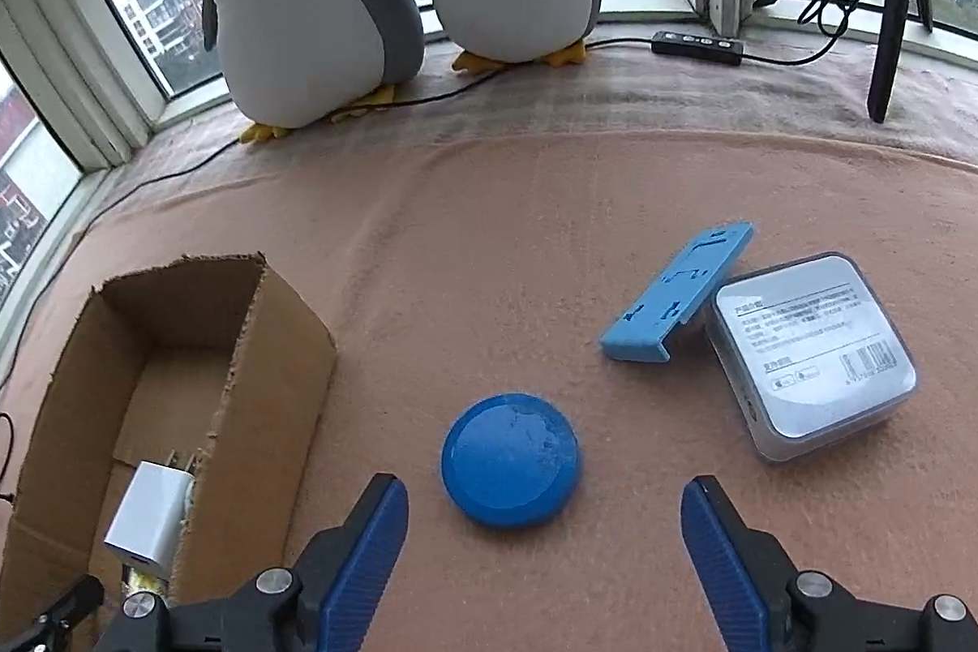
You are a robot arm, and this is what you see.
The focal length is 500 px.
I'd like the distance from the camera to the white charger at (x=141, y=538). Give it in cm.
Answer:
roughly 14.9 centimeters
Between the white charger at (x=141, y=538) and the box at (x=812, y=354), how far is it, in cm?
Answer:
roughly 27.6 centimeters
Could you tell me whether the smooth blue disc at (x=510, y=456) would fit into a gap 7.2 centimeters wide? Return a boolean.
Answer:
true
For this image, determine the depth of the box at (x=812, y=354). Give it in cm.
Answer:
roughly 16.2 centimeters
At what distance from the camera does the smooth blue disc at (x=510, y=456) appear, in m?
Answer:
roughly 0.174 meters
